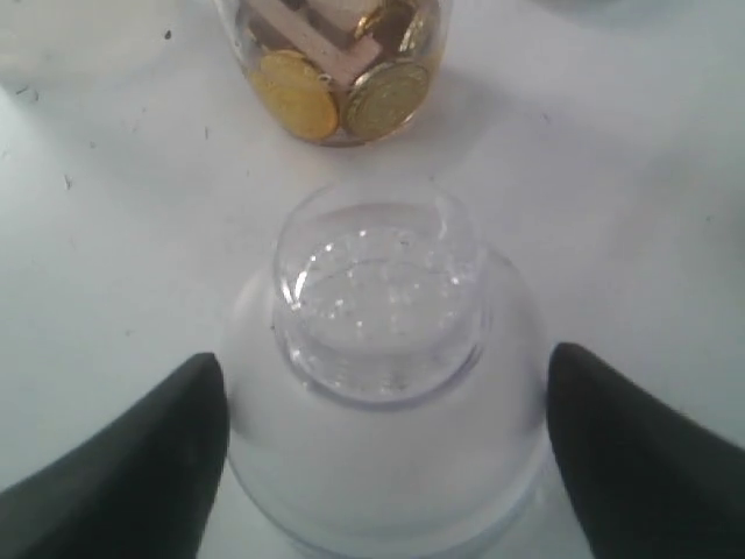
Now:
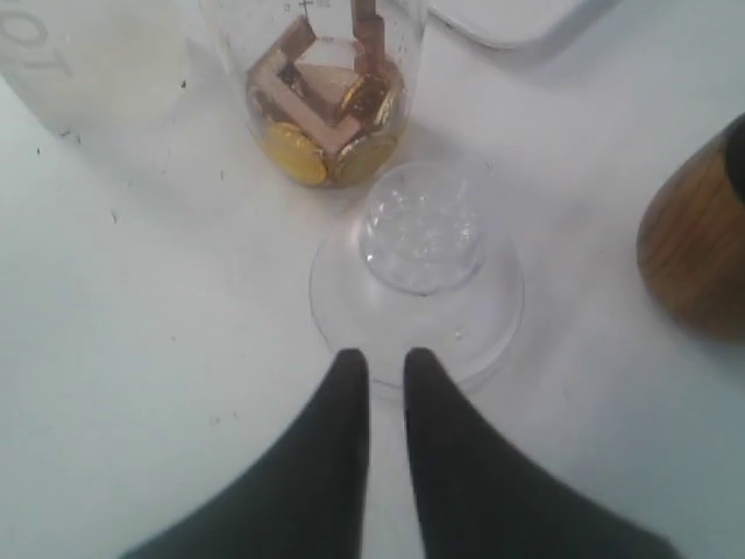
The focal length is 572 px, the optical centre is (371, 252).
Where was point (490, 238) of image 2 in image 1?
[554, 201]
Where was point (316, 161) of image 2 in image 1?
[322, 96]
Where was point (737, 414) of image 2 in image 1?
out of view
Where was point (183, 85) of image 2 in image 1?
[167, 36]
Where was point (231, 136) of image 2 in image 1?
[221, 90]
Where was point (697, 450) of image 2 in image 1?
out of view
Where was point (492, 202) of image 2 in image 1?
[554, 158]
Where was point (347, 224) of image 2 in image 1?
[364, 186]
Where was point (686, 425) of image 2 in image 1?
out of view
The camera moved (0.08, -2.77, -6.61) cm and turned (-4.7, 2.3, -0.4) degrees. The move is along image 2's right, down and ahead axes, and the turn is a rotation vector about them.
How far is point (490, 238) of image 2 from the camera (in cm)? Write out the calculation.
In image 1: (554, 201)
Lens distortion: small
Corrected for the turn = (554, 201) rotated by (4.7, -2.3, 0.4) degrees = (531, 155)
Shift in y = 155 − 238 = -83 px
Pixels from centre = 155 − 252 = -97 px
Depth = (focal length × move down − pixels from centre × move ahead) ÷ shift = (572 × (-2.77) − (-97) × (-6.61)) ÷ (-83) = (-1584.44 − 641.17) ÷ (-83) = -2225.61 ÷ (-83) = 26.8 cm
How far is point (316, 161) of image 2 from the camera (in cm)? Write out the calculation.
In image 1: (322, 96)
Lens distortion: small
Corrected for the turn = (322, 96) rotated by (4.7, -2.3, 0.4) degrees = (298, 43)
Shift in y = 43 − 161 = -118 px
Pixels from centre = 43 − 252 = -209 px
Depth = (focal length × move down − pixels from centre × move ahead) ÷ shift = (572 × (-2.77) − (-209) × (-6.61)) ÷ (-118) = (-1584.44 − 1381.49) ÷ (-118) = -2965.93 ÷ (-118) = 25.1 cm
